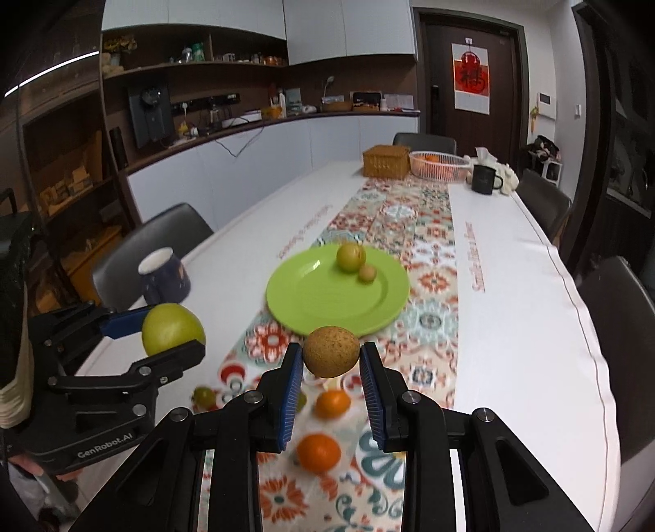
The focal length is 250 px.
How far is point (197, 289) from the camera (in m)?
0.43
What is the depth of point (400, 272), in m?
0.39
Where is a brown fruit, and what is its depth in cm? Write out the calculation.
Position in the image: (332, 351)
Edge pixels: (331, 325), (331, 378)
Apparent size = 378 - 325 = 53 px
True size ~ 2.5 cm
Distance from the camera = focal length * true size / apparent size = 250 * 2.5 / 53 = 11.8 cm
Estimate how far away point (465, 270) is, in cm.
40.7
